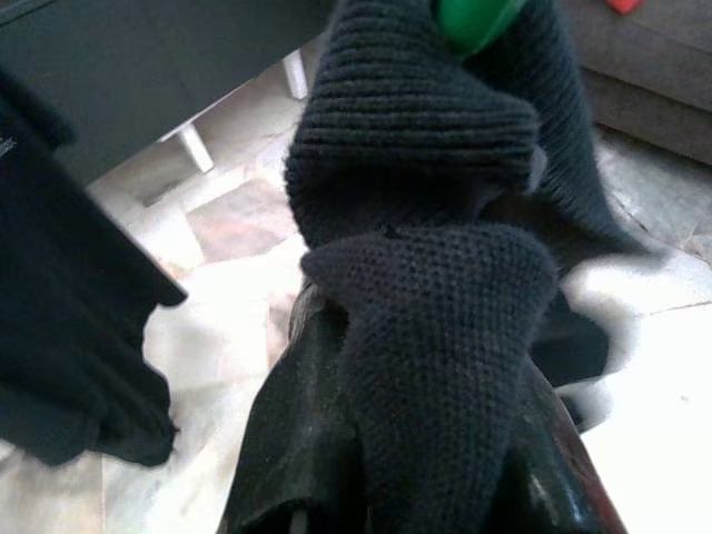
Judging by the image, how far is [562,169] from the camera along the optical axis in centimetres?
7.4

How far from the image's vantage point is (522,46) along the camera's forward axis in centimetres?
6.6

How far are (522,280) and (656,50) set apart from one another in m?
1.114

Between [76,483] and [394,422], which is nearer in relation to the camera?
[394,422]

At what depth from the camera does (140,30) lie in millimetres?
885

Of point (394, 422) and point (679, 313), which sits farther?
point (679, 313)

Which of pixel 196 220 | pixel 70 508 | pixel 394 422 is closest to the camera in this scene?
pixel 394 422

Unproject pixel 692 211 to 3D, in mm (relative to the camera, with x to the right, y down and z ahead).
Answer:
(826, -136, 1122)

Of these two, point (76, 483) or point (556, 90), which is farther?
point (76, 483)

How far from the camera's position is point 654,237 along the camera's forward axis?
3.584 ft

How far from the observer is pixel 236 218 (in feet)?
3.932

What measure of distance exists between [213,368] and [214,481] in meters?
0.223

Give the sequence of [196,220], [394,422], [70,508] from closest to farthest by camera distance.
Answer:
[394,422] → [70,508] → [196,220]

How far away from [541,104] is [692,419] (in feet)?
3.422

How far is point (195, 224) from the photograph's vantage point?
119.5cm

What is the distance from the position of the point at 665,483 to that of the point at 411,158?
1.001 metres

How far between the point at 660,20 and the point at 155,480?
4.312 feet

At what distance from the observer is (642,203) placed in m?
1.156

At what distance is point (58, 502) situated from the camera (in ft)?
2.718

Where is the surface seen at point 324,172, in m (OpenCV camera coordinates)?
(-0.005, -0.014, 0.067)

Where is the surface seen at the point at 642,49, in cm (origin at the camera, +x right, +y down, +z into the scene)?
(57.5, -44.4, 92.0)

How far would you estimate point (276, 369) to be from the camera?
0.242 ft
